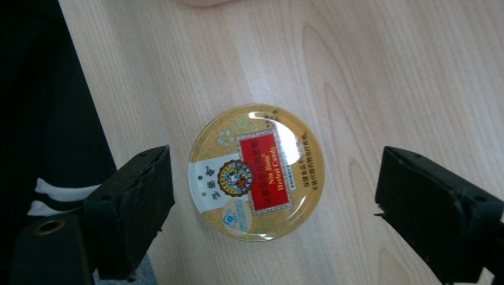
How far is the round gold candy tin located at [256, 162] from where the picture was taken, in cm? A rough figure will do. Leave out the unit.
13
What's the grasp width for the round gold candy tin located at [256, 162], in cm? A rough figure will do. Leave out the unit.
7
